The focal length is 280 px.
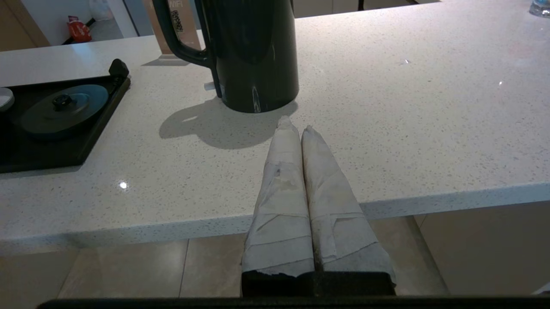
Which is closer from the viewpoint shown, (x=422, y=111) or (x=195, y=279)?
(x=422, y=111)

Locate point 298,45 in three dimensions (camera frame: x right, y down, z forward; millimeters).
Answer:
(46, -245, 605)

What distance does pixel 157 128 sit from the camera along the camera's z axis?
17.39 inches

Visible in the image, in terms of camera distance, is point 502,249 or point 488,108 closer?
point 488,108

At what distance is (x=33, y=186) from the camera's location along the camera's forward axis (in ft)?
1.222

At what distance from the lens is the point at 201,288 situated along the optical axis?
1074 mm

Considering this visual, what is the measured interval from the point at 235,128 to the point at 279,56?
12.5 cm

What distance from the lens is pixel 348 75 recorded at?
502 millimetres

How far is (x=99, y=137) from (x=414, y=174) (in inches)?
18.32

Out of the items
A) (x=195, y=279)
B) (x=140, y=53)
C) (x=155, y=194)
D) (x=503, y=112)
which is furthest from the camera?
(x=195, y=279)

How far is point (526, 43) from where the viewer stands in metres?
0.526

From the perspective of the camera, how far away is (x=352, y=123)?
40.8 centimetres

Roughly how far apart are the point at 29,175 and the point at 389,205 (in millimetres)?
491

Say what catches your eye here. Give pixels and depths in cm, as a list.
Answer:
- kettle (253,52): 38.2 cm

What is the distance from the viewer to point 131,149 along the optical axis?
408mm

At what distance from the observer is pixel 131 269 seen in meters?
1.141

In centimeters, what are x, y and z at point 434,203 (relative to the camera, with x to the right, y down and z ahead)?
(18.5, 5.5, 32.3)

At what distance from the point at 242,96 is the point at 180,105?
12.6cm
